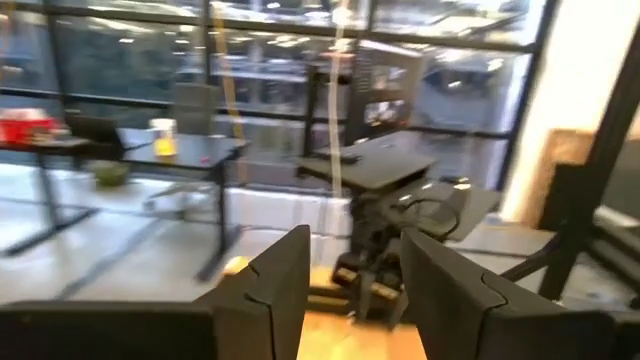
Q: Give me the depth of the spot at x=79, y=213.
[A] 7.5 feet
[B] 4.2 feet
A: A
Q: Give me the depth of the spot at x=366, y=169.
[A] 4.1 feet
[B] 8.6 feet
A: A
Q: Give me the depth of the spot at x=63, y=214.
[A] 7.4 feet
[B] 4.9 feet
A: A
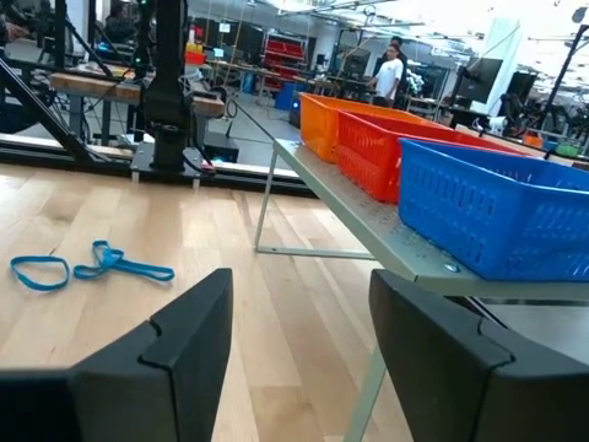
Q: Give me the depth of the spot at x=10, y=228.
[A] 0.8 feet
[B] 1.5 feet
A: B
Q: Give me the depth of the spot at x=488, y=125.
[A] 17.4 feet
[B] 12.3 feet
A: B
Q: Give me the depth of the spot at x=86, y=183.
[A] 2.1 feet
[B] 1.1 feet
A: A
